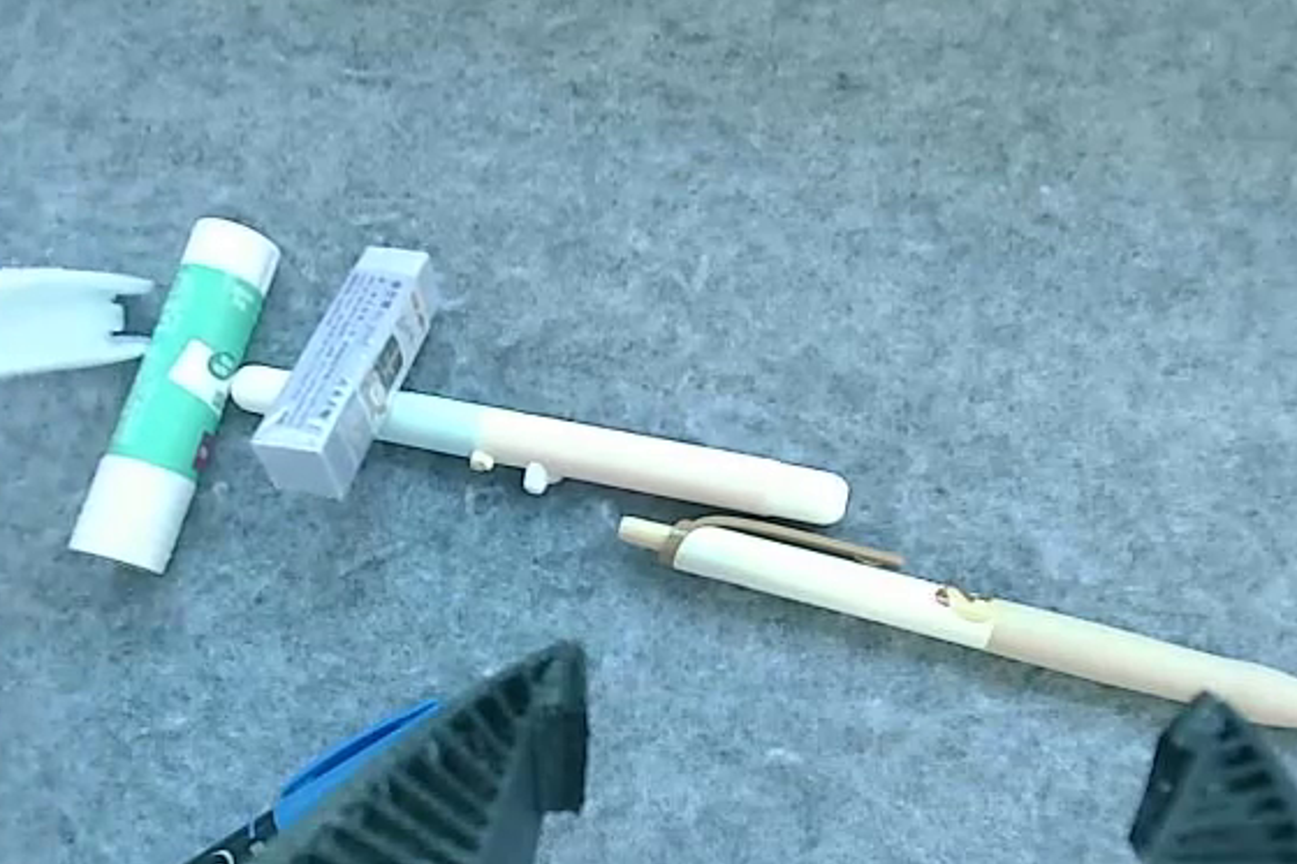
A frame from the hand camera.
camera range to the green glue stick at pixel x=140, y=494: 8.7 inches
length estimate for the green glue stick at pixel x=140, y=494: 3.1 inches
